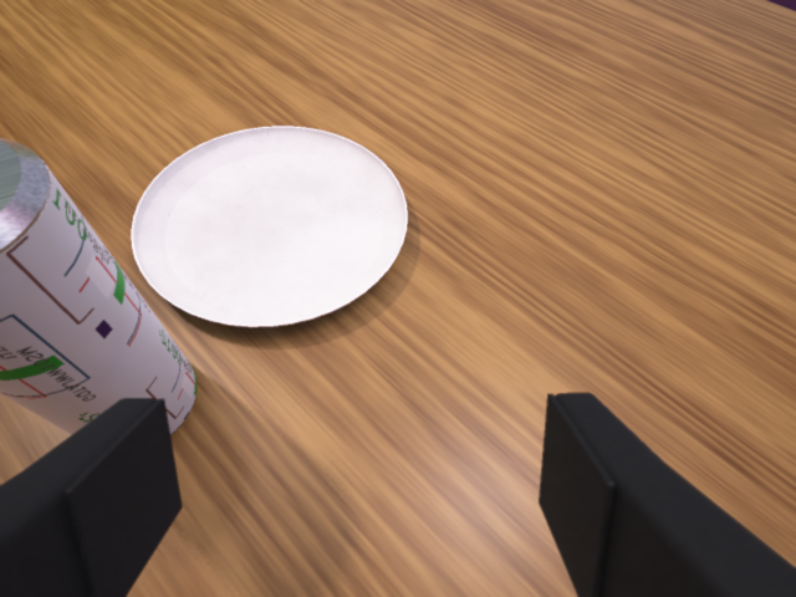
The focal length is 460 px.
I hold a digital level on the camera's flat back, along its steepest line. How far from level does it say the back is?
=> About 34 deg.
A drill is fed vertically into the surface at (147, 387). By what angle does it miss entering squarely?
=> About 90 deg.
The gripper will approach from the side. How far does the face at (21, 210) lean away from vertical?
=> About 45 deg.
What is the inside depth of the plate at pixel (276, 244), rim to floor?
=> About 0.4 inches.
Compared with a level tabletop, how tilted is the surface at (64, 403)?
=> About 90 deg.
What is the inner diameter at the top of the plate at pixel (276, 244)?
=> About 6.1 inches.
